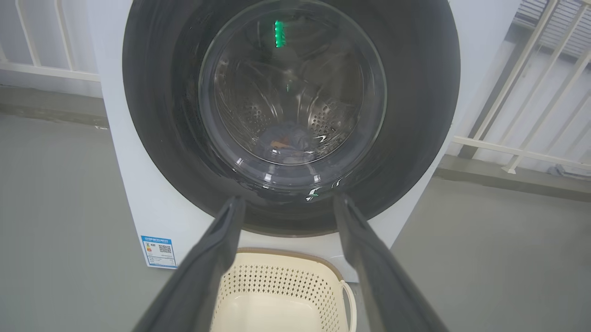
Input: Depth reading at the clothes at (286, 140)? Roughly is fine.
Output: 40 cm or so.
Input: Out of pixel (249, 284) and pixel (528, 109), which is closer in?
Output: The nearer one is pixel (249, 284).
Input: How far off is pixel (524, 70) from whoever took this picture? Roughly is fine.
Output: It's about 98 cm away.
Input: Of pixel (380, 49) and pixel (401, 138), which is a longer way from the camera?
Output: I'd go with pixel (401, 138).
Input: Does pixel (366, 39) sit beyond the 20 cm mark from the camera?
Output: yes
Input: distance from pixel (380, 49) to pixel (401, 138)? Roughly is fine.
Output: Estimated: 13 cm.
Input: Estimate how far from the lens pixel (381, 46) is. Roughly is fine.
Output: I'd say 29 cm.
